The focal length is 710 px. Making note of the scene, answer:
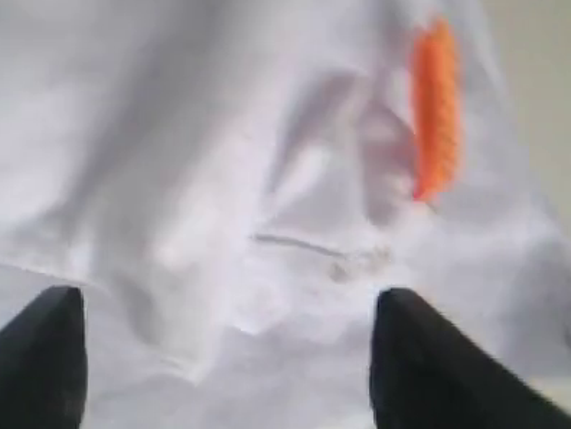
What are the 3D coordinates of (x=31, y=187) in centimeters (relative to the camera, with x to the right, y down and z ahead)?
(-7.2, -0.8, 19.6)

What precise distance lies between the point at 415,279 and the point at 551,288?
0.049 metres

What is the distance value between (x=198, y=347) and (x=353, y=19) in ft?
0.370

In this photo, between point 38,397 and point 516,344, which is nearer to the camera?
point 38,397

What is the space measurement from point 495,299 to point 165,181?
11.6 cm

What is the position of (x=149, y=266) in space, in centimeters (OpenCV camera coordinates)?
(-3.9, 1.5, 20.2)

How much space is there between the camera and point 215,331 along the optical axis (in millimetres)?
213

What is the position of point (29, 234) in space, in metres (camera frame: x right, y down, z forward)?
(-0.072, 0.006, 0.196)

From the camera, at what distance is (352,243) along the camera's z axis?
0.742ft

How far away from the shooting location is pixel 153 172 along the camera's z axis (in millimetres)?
201

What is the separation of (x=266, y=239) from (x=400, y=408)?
0.112 m

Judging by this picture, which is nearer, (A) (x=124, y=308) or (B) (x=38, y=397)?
(B) (x=38, y=397)

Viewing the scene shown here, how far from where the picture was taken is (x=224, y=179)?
211mm

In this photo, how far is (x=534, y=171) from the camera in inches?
9.79

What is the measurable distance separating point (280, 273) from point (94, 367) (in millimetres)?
60

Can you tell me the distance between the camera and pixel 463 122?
0.243 meters

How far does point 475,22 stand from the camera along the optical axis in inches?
9.59

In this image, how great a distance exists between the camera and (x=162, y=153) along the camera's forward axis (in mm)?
202

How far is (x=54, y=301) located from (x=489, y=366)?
62mm

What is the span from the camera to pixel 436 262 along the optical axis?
9.33 inches
